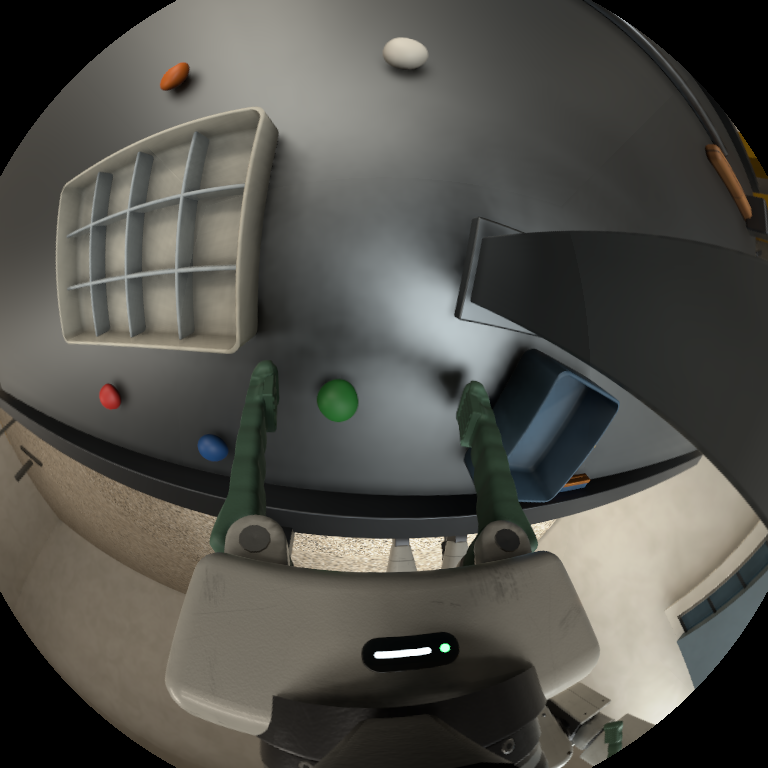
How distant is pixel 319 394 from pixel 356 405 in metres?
0.03

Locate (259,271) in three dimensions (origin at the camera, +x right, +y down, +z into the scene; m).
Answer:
(-0.080, -0.073, 0.146)

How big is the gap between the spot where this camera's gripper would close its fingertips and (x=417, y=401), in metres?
0.04

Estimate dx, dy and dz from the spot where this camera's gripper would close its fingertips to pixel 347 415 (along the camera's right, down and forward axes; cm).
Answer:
(-1.7, 1.7, 0.2)

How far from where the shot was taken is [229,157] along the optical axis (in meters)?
0.10

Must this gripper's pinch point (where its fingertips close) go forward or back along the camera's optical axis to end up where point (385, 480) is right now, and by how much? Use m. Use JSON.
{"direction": "forward", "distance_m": 0.058}

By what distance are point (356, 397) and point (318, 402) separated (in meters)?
0.03

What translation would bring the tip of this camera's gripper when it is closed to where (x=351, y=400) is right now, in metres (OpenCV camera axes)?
(-0.014, 0.006, 0.000)

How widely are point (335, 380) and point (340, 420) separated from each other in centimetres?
2.8

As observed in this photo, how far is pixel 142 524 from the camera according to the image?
166.8cm

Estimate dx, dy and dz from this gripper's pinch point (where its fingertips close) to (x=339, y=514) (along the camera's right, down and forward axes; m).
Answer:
(-0.031, 0.112, 0.036)

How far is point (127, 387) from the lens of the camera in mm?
171

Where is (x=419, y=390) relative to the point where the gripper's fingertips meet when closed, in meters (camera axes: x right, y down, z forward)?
(0.035, 0.000, 0.017)

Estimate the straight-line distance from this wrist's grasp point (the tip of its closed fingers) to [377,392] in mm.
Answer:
16

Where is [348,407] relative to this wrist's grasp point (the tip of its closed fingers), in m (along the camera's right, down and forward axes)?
(-0.016, 0.011, 0.000)

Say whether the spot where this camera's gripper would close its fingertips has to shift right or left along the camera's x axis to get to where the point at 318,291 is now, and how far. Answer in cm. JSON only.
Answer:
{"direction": "left", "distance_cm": 3.3}

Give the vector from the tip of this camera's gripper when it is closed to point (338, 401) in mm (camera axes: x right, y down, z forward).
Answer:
(-22, 7, -4)

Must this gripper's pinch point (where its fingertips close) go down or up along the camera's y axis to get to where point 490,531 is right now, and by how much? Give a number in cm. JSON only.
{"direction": "down", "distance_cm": 4.3}

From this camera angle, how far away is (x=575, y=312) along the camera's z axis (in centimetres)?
6.8

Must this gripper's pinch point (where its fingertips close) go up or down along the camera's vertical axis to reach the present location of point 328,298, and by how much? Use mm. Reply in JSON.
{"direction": "up", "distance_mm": 59}
